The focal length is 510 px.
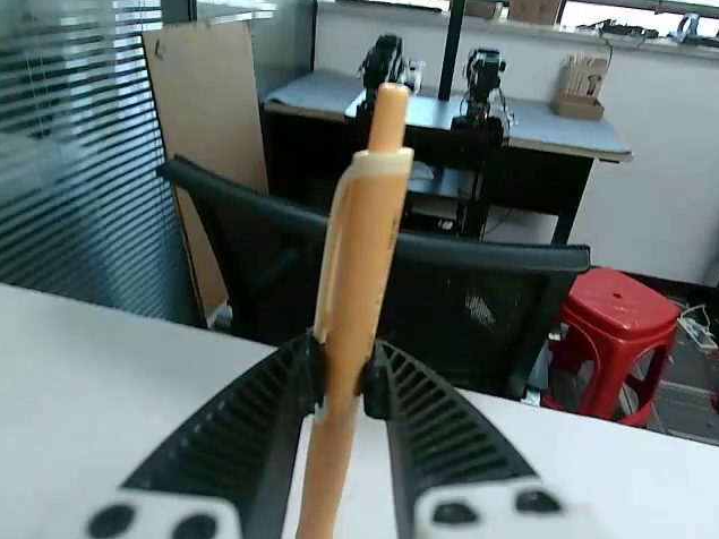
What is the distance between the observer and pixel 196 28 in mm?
1138

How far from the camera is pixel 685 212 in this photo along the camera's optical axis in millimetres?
1969

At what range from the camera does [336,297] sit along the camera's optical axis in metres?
0.122

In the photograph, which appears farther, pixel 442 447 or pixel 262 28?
pixel 262 28

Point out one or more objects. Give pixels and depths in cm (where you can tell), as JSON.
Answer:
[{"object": "pen", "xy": [366, 224], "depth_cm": 11.3}, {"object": "glossy red plastic stool", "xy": [615, 326], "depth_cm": 125.6}, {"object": "black mesh chair", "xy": [496, 292]}]

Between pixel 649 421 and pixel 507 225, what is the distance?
853 millimetres

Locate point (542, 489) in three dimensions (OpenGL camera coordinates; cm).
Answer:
(2.9, -3.5, -8.1)

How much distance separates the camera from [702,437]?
150.3cm

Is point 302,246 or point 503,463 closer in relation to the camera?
point 503,463

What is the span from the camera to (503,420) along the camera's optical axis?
21.31 inches

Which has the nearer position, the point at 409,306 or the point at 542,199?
the point at 409,306

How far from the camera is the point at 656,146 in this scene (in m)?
1.879

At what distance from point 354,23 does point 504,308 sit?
160.5 cm

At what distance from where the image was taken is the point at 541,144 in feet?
4.894

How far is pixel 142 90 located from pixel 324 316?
117.6 cm

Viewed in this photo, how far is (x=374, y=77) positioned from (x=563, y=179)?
0.890m

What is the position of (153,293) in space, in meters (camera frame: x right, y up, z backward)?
(-0.525, -0.062, -1.320)

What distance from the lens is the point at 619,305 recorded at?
132.4 cm
